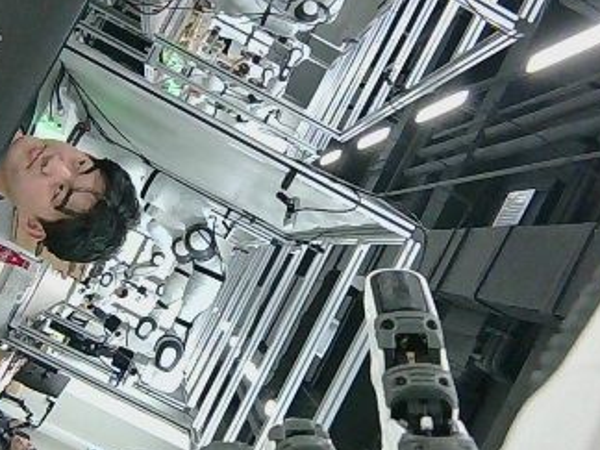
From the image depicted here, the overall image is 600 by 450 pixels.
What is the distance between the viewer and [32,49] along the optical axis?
0.667m

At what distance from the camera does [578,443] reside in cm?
8.3

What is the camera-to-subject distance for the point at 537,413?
88mm

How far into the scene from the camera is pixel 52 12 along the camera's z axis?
67.2 cm

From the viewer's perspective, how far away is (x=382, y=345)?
0.763ft

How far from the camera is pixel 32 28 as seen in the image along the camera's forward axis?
669mm

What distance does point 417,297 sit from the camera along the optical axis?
0.245 metres

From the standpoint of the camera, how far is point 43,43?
0.669m
